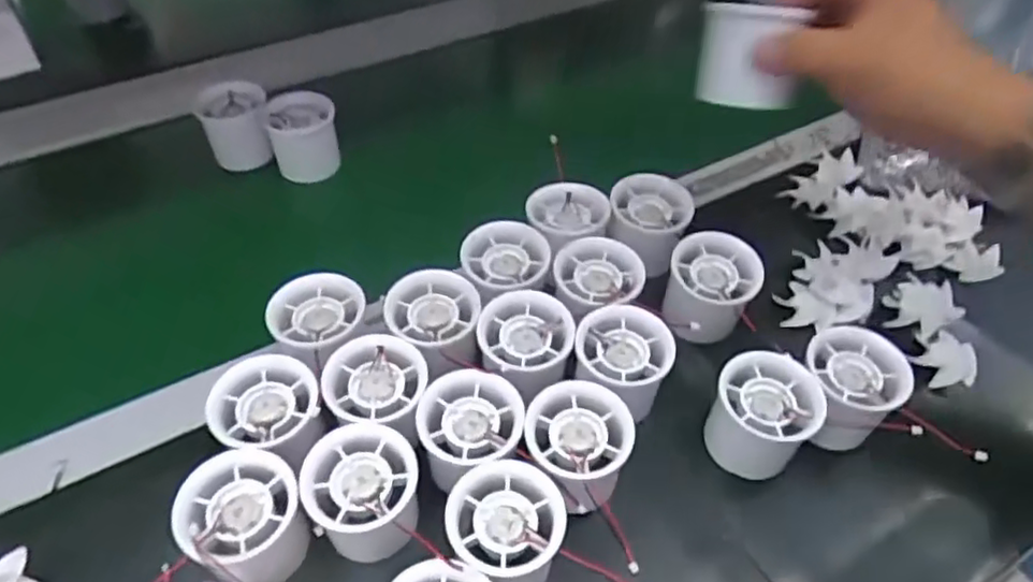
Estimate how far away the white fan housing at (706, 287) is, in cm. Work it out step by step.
Endpoints: (712, 230), (712, 343)
True size ≈ 7.5 cm
Apparent size = 343 - 230 = 113 px
Focal length ≈ 710 px
Distance = focal length × true size / apparent size = 710 × 7.5 / 113 = 47.1 cm
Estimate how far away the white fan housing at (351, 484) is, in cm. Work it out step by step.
Endpoints: (358, 422), (359, 563)
True size ≈ 7.4 cm
Apparent size = √((359 - 358)² + (563 - 422)²) = 141 px
Distance = focal length × true size / apparent size = 710 × 7.4 / 141 = 37.3 cm
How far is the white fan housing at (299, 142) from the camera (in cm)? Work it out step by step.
Endpoints: (303, 90), (303, 183)
True size ≈ 7.7 cm
Apparent size = 183 - 90 = 93 px
Distance = focal length × true size / apparent size = 710 × 7.7 / 93 = 58.8 cm
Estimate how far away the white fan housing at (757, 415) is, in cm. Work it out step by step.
Endpoints: (764, 350), (764, 480)
True size ≈ 7.5 cm
Apparent size = 480 - 350 = 130 px
Distance = focal length × true size / apparent size = 710 × 7.5 / 130 = 41.0 cm
